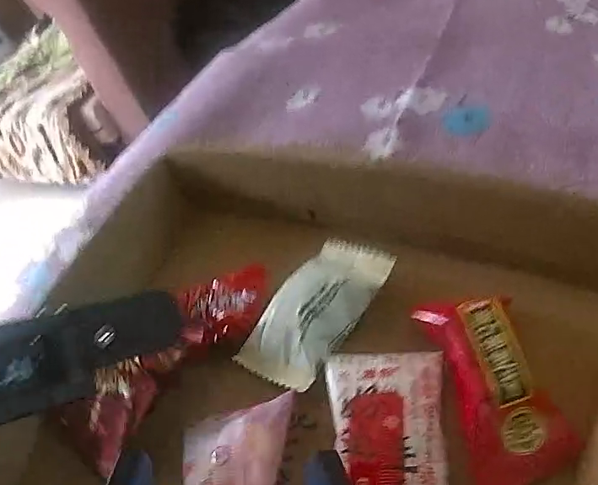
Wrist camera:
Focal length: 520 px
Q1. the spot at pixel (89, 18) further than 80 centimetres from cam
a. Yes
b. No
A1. a. Yes

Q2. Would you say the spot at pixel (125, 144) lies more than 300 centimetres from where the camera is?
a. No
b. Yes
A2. a. No

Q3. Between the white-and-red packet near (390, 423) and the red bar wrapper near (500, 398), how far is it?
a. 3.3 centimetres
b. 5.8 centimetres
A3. a. 3.3 centimetres

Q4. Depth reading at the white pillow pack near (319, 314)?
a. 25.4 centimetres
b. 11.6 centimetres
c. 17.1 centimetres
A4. c. 17.1 centimetres

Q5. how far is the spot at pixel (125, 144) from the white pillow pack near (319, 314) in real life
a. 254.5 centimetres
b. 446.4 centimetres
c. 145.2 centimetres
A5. c. 145.2 centimetres

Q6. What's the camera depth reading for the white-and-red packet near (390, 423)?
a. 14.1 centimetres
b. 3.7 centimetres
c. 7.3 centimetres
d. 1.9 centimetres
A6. a. 14.1 centimetres

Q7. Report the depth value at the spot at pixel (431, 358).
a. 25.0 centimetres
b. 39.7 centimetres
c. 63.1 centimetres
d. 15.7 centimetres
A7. d. 15.7 centimetres

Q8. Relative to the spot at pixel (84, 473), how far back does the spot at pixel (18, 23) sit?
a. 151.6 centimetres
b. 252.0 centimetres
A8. b. 252.0 centimetres

